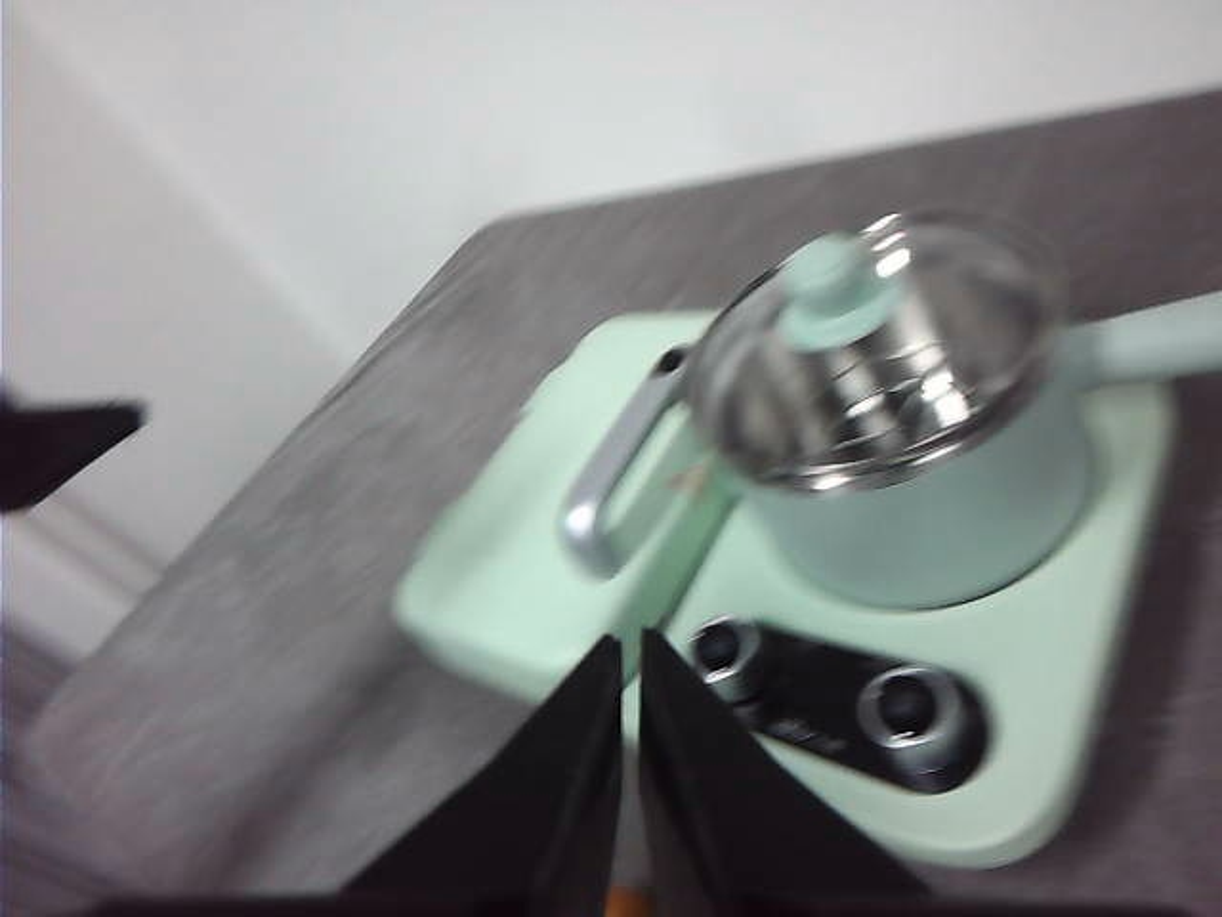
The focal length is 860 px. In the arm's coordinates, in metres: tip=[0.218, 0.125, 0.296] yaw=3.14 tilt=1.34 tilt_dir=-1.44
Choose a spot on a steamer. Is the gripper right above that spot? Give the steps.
Steamer: pixel (927, 497)
Going straight down, the gripper lands: below the image
Offset right in the image ≈ 0.045 m
Offset up in the image ≈ 0.164 m
Image right, in the arm's axes = (cos(yaw), sin(yaw)) = (cos(3.14), sin(3.14)) = (-1.000, 0.002)
Image up, in the arm's axes = (-sin(yaw), cos(yaw)) = (-0.002, -1.000)
Move = offset right · image right + offset up · image up = 0.045 · (-1.000, 0.002) + 0.164 · (-0.002, -1.000) = (-0.045, -0.164) m
Goal = tip + move = (0.218, 0.125) + (-0.045, -0.164) = (0.173, -0.039) m
Length of the move = √((-0.045)² + (-0.164)²) = 0.170 m
Lined up (within 0.02 m)? 0.170 ≥ 0.02, so no
